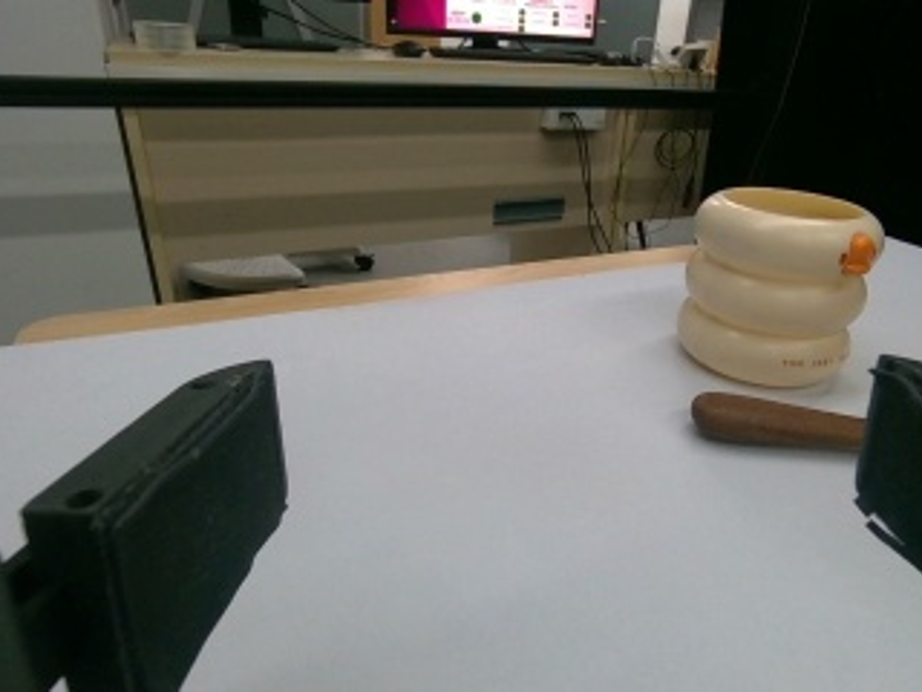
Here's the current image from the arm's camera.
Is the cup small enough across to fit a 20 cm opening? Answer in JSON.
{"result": true}
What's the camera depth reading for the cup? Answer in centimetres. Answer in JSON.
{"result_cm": 33.3}
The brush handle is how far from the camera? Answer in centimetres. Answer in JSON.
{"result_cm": 29.9}
